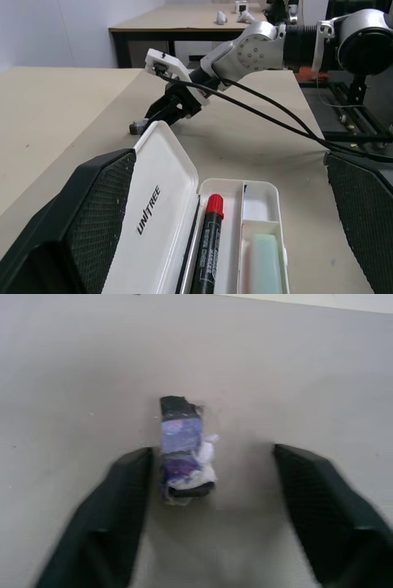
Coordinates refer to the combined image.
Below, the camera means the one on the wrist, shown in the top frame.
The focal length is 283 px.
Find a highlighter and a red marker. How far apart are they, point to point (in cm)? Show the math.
Highlighter: at (268, 273), depth ≈ 23.3 cm
Red marker: at (208, 249), depth ≈ 24.5 cm
Offset in the image plane ≈ 5.2 cm
Depth offset = 24.5 - 23.3 = 1.2 cm
Distance = √(offset in the image plane² + depth offset²) = √(5.2² + 1.2²) = 5.3 cm
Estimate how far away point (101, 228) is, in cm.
7.2
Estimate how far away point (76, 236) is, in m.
0.06
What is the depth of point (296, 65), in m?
0.37
